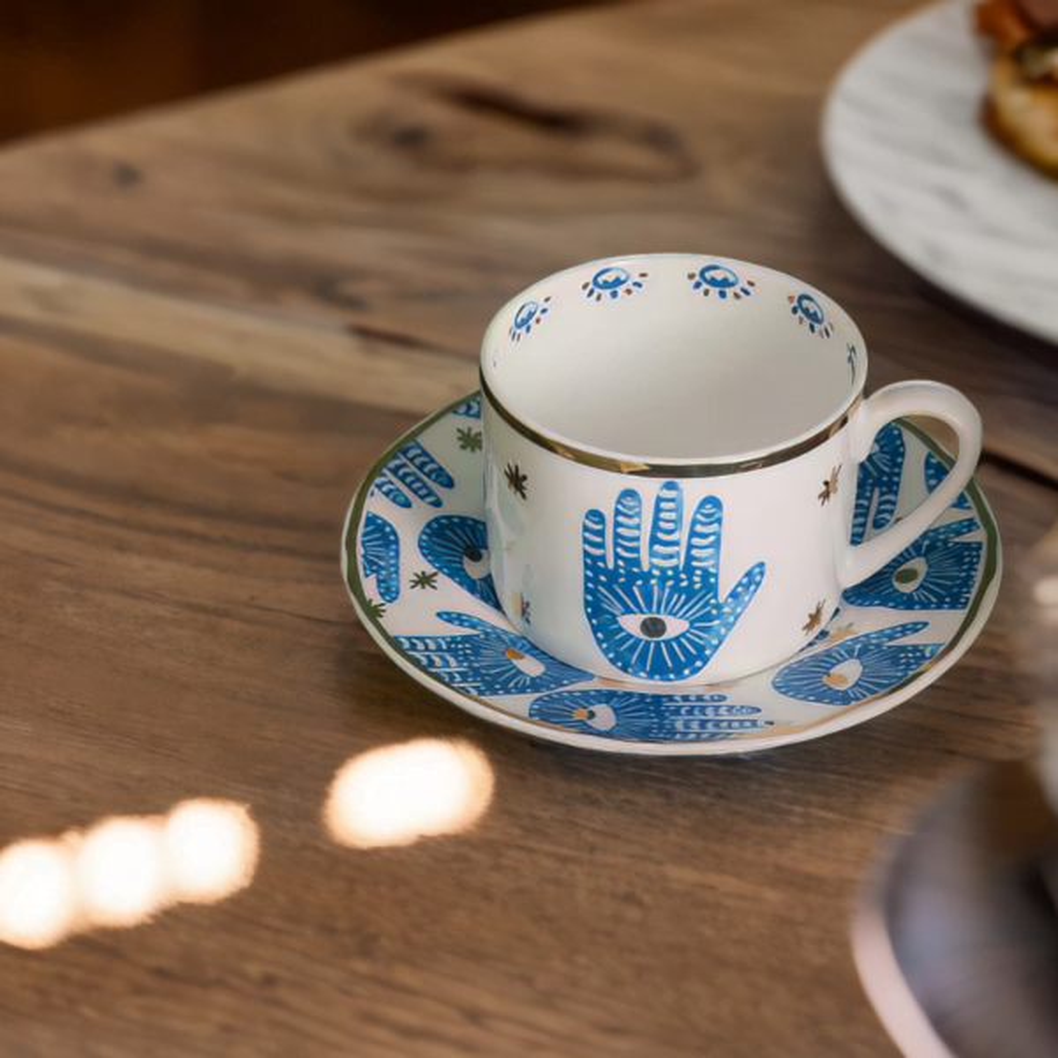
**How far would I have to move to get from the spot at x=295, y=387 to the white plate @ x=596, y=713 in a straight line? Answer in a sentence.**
They're about 16.9 centimetres apart.

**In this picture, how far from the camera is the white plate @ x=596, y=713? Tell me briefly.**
43.2 centimetres.

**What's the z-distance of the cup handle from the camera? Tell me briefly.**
45.3 centimetres.

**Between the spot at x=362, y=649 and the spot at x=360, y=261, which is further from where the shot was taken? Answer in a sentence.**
The spot at x=360, y=261 is the more distant one.

